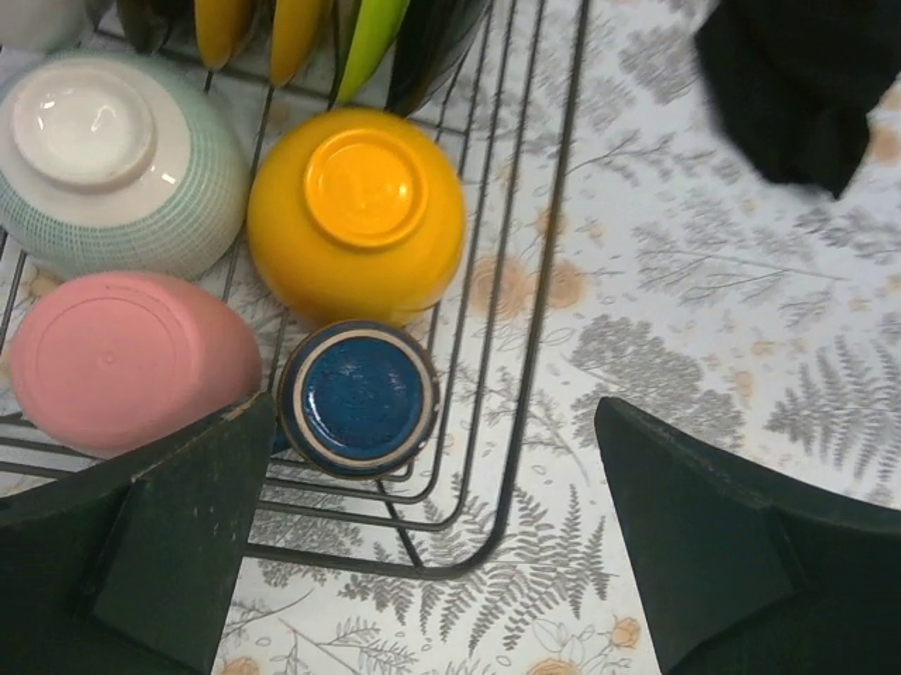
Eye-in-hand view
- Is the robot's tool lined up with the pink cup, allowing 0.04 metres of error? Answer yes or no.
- No.
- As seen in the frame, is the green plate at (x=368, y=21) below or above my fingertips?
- Above.
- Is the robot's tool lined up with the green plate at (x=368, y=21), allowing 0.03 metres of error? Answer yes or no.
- No.
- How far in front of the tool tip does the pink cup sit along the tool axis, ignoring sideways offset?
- Approximately 0.016 metres.
